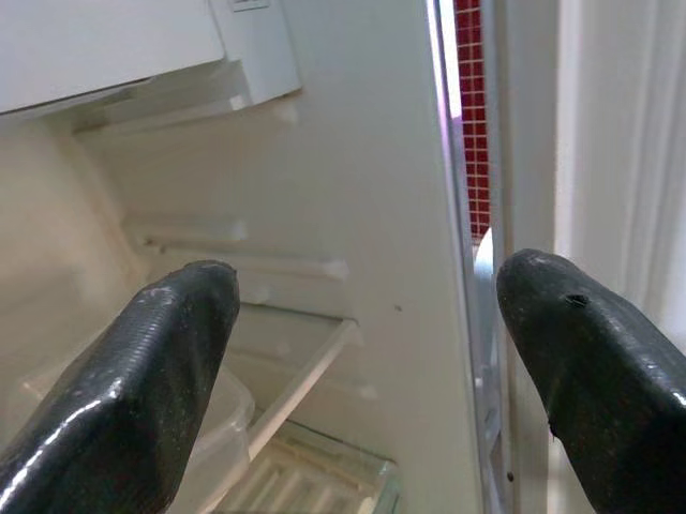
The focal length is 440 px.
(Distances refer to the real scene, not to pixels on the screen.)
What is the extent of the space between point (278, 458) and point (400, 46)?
1.337 ft

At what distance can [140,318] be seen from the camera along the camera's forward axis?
68mm

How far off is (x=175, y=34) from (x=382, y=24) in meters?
0.099

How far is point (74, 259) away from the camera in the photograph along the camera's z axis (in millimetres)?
431

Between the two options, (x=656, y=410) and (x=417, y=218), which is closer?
(x=656, y=410)

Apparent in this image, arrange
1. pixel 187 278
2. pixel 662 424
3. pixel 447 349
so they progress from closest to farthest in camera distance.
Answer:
pixel 662 424
pixel 187 278
pixel 447 349

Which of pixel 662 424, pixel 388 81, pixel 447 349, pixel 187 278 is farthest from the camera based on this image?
pixel 447 349

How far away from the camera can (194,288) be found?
8.0 cm

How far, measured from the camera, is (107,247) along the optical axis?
45.5 centimetres

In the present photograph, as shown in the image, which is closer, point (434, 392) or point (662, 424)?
point (662, 424)

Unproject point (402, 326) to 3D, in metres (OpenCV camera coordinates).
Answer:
(0.040, 0.052, 0.318)

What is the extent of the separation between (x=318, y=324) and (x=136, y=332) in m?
0.306

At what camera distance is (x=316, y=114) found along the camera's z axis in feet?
0.838

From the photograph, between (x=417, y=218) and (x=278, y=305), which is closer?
(x=417, y=218)

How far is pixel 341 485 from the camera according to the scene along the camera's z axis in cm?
41.6

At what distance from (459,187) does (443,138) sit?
0.031 metres

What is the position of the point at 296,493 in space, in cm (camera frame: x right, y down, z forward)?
(-4.9, 23.0, 42.0)

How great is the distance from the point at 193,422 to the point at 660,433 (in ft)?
0.235

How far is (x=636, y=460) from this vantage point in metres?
0.062

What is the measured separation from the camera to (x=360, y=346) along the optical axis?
0.351 m

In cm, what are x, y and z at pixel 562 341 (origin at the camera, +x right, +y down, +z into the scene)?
(3.7, 1.5, 7.6)

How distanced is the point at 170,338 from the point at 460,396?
302 mm

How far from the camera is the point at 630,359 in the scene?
0.062 meters
